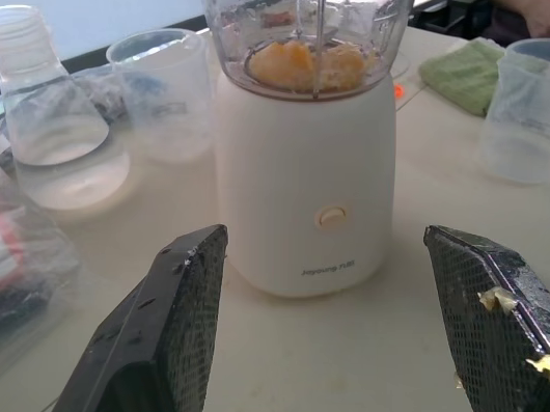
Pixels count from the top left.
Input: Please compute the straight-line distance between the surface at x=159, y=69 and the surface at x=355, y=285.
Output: 10.1in
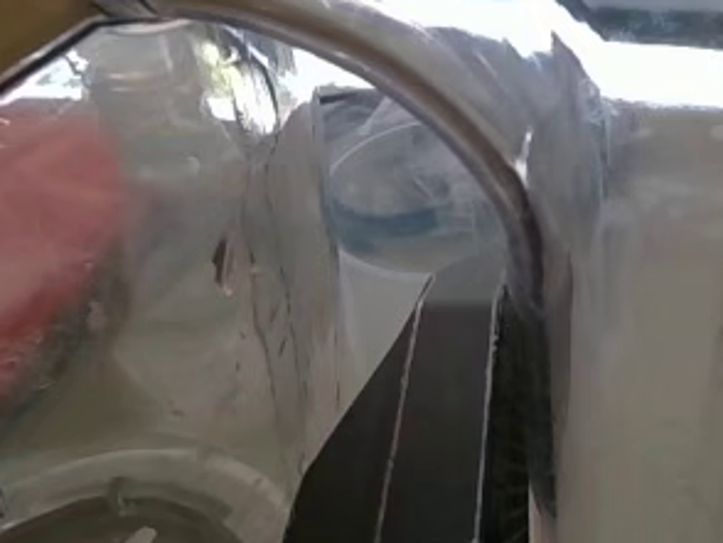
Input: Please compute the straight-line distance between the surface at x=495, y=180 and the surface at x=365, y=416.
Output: 0.8in
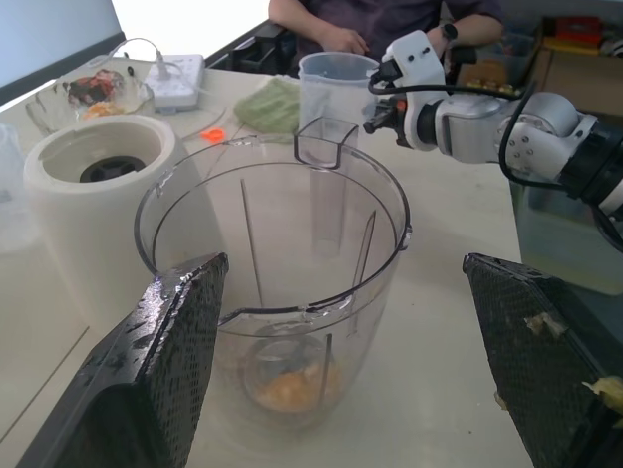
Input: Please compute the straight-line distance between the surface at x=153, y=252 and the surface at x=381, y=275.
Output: 4.3in
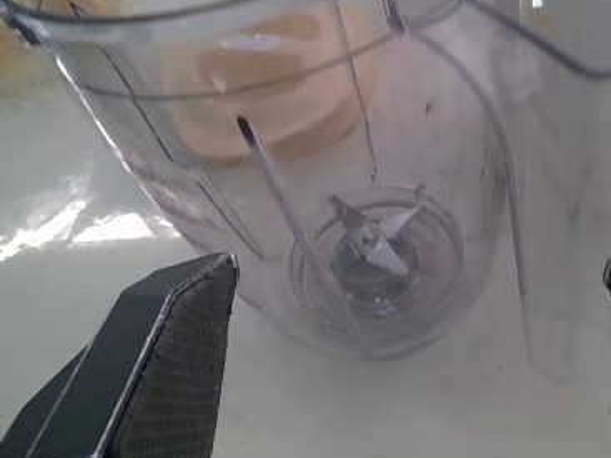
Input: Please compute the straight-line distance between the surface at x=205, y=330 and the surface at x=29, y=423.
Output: 1.1in
